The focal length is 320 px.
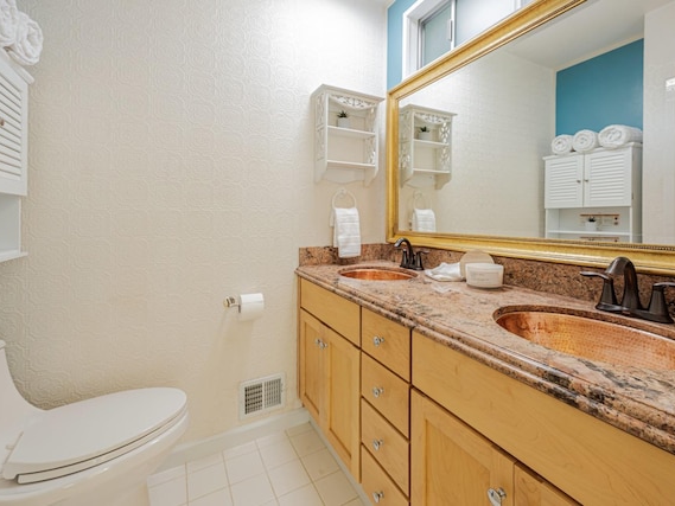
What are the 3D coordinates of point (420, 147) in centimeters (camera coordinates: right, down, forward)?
(44, -56, 170)

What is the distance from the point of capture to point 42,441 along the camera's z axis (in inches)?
39.8

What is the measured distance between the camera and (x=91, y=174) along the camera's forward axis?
1.34 metres

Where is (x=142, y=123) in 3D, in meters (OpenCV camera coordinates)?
(-0.83, -0.55, 1.41)

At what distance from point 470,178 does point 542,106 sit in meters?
0.39

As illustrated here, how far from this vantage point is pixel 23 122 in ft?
3.78

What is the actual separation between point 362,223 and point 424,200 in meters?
0.40

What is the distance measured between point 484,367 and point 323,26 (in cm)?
187

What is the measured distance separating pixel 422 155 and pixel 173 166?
1209 millimetres

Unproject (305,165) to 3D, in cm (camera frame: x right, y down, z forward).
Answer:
(-17, -47, 174)

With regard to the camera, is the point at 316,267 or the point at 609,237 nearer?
the point at 609,237

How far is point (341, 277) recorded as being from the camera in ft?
4.70

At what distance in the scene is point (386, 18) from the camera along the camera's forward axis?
76.5 inches

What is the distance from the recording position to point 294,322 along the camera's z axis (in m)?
1.77

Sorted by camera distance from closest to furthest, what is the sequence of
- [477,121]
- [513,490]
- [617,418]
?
[617,418]
[513,490]
[477,121]

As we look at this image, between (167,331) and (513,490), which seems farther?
(167,331)

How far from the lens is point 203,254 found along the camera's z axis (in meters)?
1.55

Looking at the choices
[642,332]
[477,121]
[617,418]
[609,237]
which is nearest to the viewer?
[617,418]

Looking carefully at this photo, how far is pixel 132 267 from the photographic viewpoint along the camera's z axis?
1.42 m

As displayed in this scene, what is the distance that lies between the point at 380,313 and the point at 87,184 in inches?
50.2

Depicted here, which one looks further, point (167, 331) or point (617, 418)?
point (167, 331)

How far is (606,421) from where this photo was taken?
0.46 metres

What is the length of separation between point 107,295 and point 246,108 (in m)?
1.05
